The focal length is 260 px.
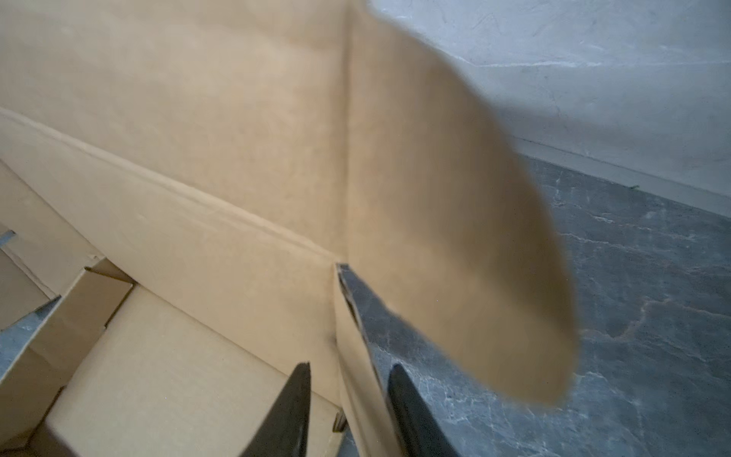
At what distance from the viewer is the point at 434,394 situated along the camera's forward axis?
21.6cm

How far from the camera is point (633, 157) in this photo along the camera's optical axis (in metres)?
0.265

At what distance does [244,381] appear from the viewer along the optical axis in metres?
0.242

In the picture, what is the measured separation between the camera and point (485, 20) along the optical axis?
0.240 m

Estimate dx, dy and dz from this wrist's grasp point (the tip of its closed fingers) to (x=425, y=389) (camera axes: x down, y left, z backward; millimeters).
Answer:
(78, -66, -123)

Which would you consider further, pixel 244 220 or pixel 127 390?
pixel 127 390

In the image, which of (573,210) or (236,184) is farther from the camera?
(573,210)

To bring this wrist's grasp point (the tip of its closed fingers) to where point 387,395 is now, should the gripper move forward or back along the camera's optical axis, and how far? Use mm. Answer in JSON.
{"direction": "back", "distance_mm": 18}

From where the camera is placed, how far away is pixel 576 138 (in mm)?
281

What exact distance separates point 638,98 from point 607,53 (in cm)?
5.1

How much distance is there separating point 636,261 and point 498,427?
186mm

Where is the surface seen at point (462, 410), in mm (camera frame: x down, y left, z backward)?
(139, -93, -208)

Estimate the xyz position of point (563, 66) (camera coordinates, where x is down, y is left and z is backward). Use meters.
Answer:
(-0.141, -0.199, -0.237)

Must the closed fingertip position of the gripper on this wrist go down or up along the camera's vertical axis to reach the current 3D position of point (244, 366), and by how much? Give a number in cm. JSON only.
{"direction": "down", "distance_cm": 7.3}

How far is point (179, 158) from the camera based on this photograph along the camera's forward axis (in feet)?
0.237

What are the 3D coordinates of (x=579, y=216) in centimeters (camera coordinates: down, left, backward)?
(-1.2, -22.7, -25.2)

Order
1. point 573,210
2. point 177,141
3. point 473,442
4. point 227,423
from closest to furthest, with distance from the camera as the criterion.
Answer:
point 177,141, point 473,442, point 227,423, point 573,210

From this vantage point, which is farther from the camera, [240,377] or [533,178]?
[533,178]

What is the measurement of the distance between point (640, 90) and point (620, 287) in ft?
0.529

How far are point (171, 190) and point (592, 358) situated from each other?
0.305 m

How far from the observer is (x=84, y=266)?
0.837ft

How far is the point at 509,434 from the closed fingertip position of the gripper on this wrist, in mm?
190

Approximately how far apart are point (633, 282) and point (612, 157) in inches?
5.15

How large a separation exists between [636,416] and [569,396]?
0.043m

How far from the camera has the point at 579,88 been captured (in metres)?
0.244

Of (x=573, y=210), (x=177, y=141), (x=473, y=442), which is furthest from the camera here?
(x=573, y=210)

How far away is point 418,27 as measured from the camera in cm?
27.4
